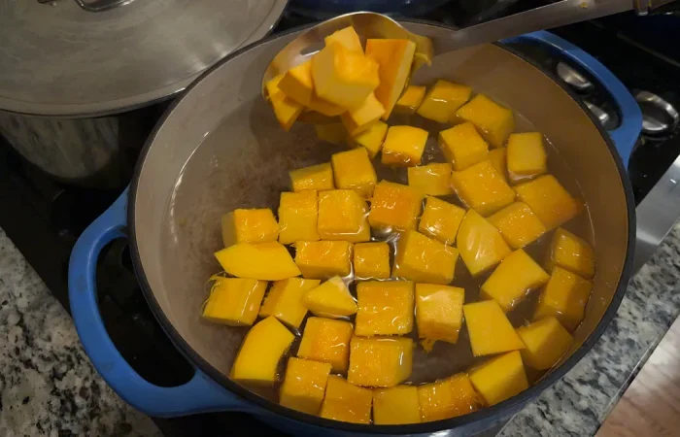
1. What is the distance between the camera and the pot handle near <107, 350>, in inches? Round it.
Roughly 17 in from the viewpoint.
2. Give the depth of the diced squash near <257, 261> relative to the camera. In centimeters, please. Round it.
It's roughly 50 cm from the lens.
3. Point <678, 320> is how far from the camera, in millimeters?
That's 528 mm.
